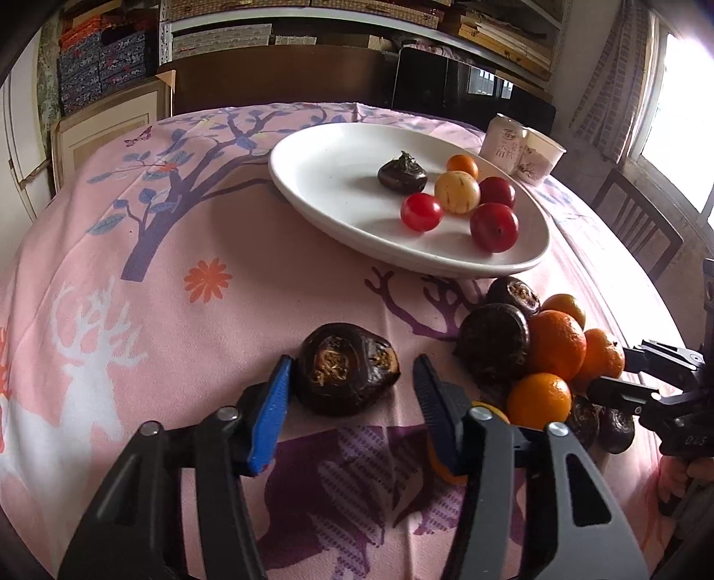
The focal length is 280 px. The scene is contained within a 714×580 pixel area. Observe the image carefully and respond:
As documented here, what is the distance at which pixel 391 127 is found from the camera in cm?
29.6

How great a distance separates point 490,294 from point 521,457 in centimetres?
11.9

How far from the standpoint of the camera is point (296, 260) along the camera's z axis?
170mm

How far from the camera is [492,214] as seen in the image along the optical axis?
17.4cm

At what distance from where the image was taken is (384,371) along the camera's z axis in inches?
4.45

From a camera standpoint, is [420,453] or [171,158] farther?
[171,158]

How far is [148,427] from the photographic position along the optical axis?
0.062 metres

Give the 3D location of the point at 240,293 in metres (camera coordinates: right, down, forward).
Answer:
(-0.065, 0.000, 0.149)

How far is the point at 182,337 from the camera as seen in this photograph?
0.410ft

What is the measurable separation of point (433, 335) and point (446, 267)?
40mm

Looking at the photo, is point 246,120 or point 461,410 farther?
point 246,120

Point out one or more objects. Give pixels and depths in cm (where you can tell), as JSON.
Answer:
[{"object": "white plate", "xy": [312, 178], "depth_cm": 22.2}, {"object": "lone water chestnut", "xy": [346, 372]}]

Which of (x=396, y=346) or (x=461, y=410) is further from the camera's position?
(x=396, y=346)

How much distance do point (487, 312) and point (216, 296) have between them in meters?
0.150

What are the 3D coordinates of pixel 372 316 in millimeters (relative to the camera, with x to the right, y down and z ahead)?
(11, 12, 153)

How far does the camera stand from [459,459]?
63mm

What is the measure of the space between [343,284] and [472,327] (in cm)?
7.8

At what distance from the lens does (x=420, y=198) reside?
0.180 meters
